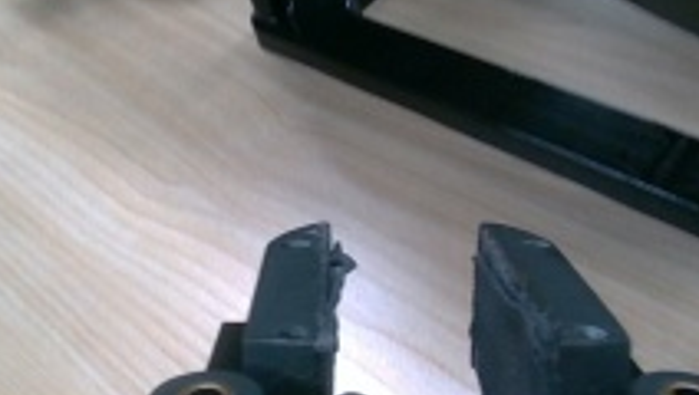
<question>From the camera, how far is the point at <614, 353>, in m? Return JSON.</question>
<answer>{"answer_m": 0.075}</answer>
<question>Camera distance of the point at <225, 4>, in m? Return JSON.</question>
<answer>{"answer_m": 0.374}</answer>
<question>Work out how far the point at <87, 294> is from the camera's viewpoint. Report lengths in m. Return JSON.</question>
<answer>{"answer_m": 0.273}</answer>
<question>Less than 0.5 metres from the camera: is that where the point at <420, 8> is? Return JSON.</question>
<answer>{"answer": true}</answer>
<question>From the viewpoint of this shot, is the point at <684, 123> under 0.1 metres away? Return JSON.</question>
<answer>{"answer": false}</answer>
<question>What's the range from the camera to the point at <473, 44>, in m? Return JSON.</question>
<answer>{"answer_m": 0.308}</answer>
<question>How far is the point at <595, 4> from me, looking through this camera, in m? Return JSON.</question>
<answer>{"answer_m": 0.306}</answer>
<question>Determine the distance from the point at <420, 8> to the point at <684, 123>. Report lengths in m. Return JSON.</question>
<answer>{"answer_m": 0.129}</answer>
